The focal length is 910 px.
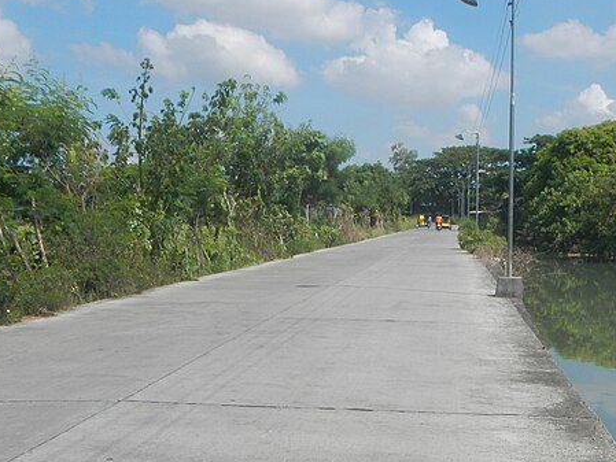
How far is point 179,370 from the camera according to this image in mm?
9786

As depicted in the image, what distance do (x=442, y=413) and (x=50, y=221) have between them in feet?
33.6

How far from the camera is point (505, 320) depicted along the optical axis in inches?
592

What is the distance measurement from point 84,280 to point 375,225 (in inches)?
2230

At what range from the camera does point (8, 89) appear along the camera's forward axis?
48.6 ft

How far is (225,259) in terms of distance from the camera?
1109 inches

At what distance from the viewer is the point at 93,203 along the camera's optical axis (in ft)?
62.2

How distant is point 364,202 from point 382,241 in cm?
870

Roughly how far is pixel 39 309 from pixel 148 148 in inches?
321

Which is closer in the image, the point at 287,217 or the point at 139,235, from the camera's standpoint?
the point at 139,235

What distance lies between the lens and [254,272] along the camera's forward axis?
2719 cm

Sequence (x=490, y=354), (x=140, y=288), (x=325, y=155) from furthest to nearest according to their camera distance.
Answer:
(x=325, y=155) → (x=140, y=288) → (x=490, y=354)

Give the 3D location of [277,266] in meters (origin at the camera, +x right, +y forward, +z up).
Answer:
(-0.97, 30.15, -1.17)

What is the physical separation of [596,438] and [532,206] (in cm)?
4641

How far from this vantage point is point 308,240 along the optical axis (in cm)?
4298

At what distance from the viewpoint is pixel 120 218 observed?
63.0ft

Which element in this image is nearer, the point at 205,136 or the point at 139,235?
the point at 139,235

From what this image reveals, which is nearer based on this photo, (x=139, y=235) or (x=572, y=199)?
(x=139, y=235)

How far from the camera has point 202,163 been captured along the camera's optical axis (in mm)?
24460

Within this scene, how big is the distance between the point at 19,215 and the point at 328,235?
35.2 meters

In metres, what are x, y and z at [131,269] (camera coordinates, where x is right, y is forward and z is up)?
(-3.65, 19.31, -0.79)

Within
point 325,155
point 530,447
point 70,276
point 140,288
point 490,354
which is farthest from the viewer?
point 325,155

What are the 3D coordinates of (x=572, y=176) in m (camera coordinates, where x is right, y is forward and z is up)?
(13.91, 46.55, 2.89)
